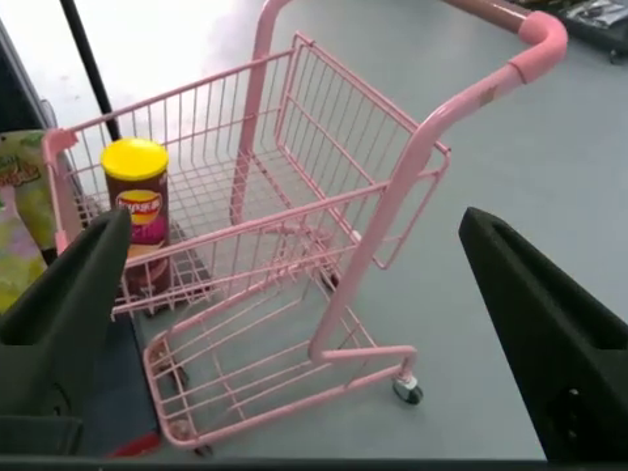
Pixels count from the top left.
how wide the yellow lid at 134,157 is? Tell me briefly. It's about 73 millimetres across.
Estimate depth: the yellow lid at 134,157. Tell me briefly. 467 millimetres or so.
